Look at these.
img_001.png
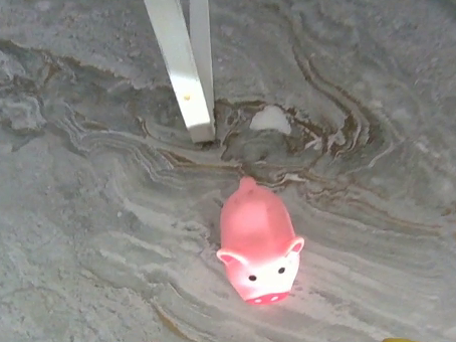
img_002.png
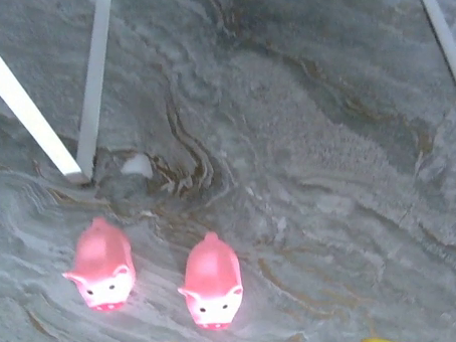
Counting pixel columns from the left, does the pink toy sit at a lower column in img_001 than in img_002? no
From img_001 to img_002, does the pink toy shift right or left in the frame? left
